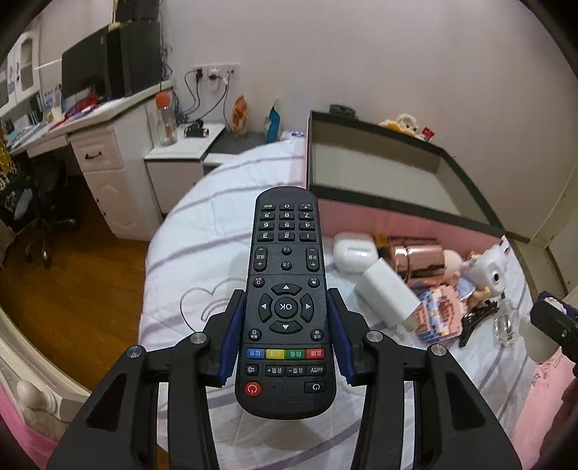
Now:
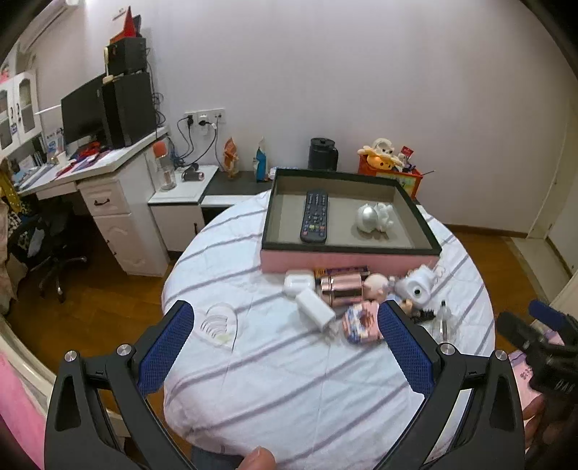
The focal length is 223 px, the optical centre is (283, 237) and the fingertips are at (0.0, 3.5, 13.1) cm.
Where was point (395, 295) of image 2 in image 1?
[467, 281]
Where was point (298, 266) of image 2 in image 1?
[354, 229]
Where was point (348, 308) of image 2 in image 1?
[425, 293]
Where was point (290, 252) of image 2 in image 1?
[350, 206]
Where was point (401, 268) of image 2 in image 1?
[467, 247]
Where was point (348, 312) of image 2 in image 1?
[426, 299]
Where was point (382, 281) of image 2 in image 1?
[457, 260]
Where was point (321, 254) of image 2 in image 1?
[389, 213]
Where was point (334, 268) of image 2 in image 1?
[400, 237]
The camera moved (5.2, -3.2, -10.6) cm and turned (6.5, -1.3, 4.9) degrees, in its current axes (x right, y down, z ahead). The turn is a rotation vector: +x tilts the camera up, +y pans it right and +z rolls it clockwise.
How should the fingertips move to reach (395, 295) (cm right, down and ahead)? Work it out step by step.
Same point in image 1: (467, 281)
Lens distortion: too large to triangulate
Estimated depth ~ 27.2 cm
Right of the camera ~ 15.4 cm
Down from the camera ~ 8.0 cm
Offset = (right, down, depth) - fingertips = (15.4, 8.0, 27.2) - (0.0, 3.5, 13.1) = (15.4, 4.5, 14.1) cm
Would the fingertips close on that exact spot? no
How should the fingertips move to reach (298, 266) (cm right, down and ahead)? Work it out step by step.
Same point in image 1: (354, 229)
Lens distortion: small
Corrected for the turn = (354, 229) rotated by (-6.5, 1.3, -4.9) degrees = (360, 248)
Disparity in x = 360 - 298 = 62 px
Pixels from centre = 360 - 283 = 77 px
Depth = (focal length * move right - pixels from centre * move ahead) / disparity = (223 * 5.2 - 77 * (-10.6)) / 62 = (1159.6 - (-816.2)) / 62 = 1975.8 / 62 = 31.9 cm
Right of the camera = (x - centre x) * depth / focal length = (298 - 283) * 31.9 / 223 = 2.1 cm
Down from the camera = (y - centre y) * depth / focal length = (266 - 237) * 31.9 / 223 = 4.1 cm
Offset = (right, down, depth) - fingertips = (2.1, 4.1, 31.9) - (0.0, 3.5, 13.1) = (2.1, 0.6, 18.8) cm
Would the fingertips close on that exact spot? no
